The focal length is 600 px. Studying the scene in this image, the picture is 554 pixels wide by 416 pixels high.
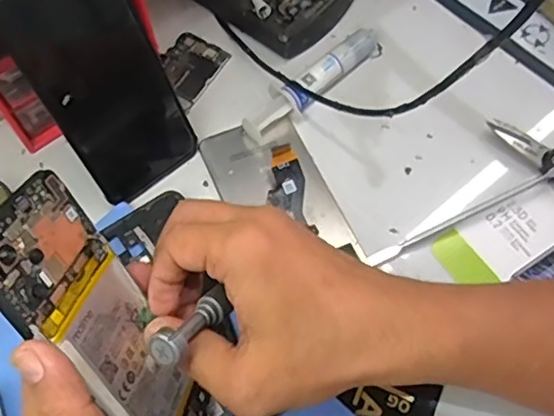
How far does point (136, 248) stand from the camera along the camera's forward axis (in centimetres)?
39.8

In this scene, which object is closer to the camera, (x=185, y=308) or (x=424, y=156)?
(x=185, y=308)

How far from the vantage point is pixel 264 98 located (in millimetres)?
458

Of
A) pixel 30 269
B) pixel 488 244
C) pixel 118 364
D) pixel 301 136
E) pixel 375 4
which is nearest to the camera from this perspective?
pixel 30 269

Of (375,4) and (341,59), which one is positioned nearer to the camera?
(341,59)

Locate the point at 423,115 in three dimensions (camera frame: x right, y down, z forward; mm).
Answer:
(111, -70, 450)

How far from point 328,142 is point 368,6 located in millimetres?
143

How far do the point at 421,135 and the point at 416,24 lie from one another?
4.55 inches

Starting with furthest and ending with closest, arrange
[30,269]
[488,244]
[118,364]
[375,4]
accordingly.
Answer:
[375,4], [488,244], [118,364], [30,269]

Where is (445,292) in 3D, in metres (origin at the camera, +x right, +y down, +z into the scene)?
(0.083, 0.041, 0.296)

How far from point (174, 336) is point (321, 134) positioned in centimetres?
22.9

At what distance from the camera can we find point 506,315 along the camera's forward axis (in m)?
0.287

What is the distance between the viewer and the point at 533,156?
1.399 feet

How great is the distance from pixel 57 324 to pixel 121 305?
0.045 meters

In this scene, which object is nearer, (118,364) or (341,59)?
(118,364)

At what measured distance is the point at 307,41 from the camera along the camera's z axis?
18.69 inches

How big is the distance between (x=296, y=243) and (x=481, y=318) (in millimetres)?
94

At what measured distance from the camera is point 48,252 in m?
0.267

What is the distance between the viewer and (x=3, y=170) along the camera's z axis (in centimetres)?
44.1

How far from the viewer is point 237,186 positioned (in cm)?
42.7

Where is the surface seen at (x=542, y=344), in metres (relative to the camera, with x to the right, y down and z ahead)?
(0.126, 0.065, 0.286)

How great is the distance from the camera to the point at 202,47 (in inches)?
19.15

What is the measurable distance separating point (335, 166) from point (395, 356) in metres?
0.195
